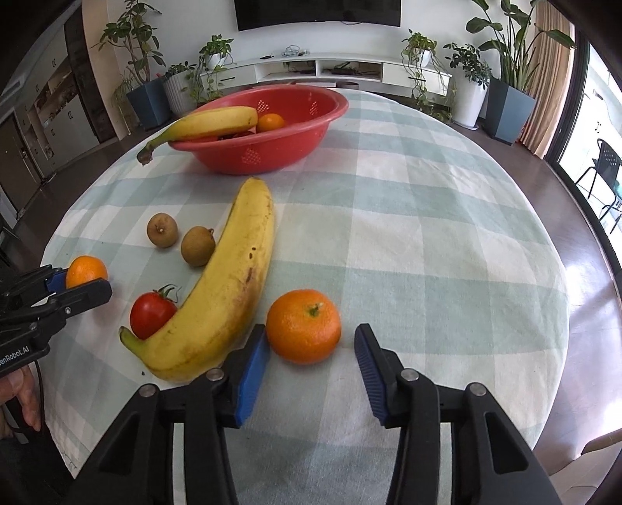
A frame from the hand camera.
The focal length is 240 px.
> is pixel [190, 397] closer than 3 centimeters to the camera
no
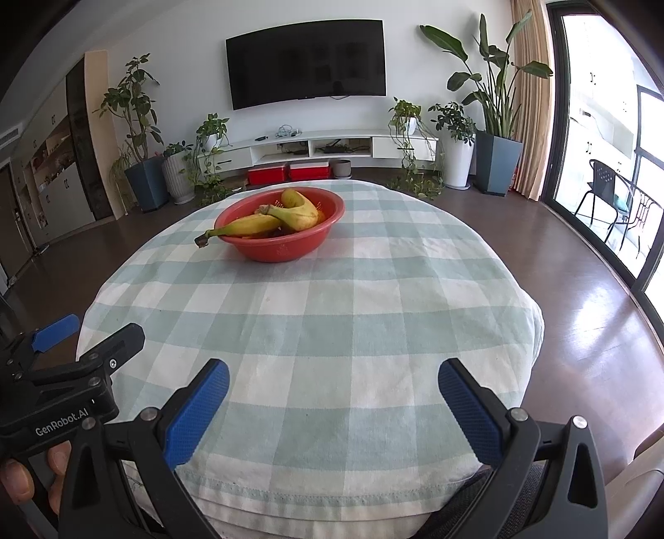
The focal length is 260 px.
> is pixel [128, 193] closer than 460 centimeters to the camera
yes
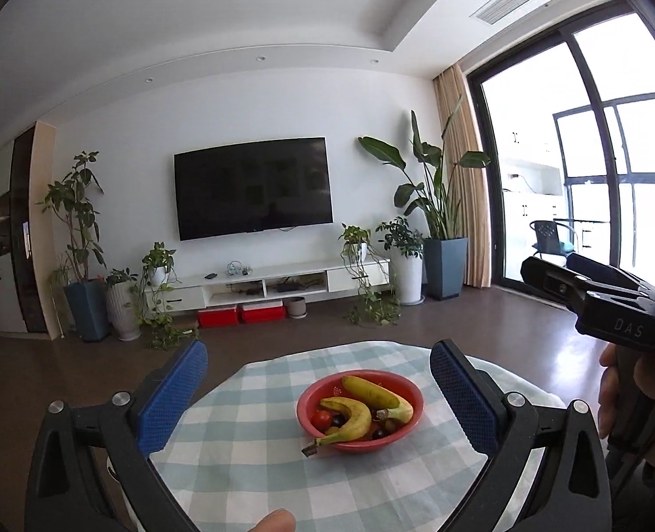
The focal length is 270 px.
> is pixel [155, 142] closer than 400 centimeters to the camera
yes
